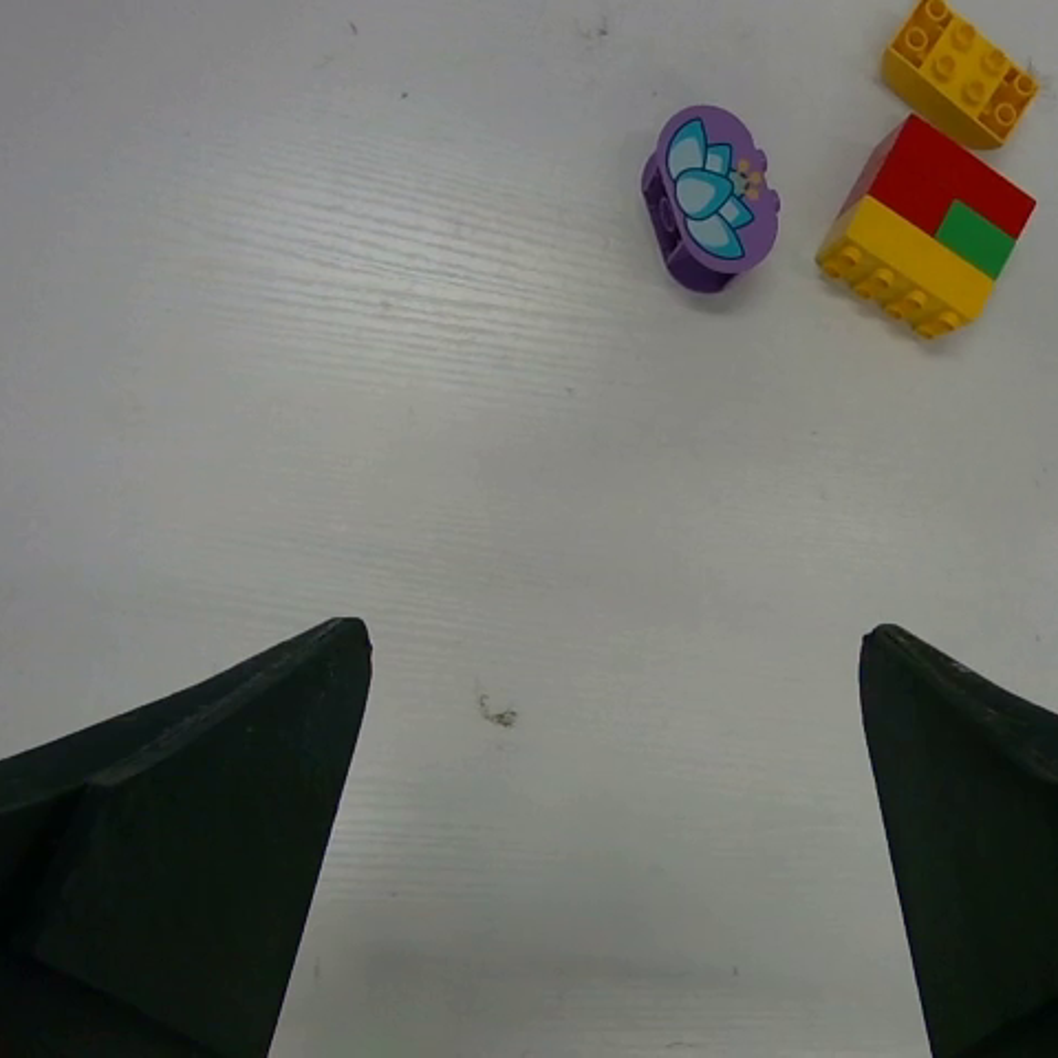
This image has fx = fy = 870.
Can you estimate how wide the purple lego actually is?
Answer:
1.8 in
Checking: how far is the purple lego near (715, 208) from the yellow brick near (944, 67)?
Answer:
4.8 in
